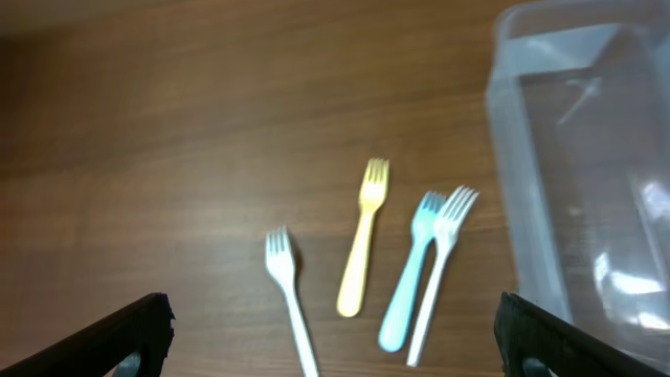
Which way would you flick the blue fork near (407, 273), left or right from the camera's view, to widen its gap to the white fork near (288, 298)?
right
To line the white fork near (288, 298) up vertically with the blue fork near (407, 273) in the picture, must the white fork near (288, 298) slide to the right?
yes
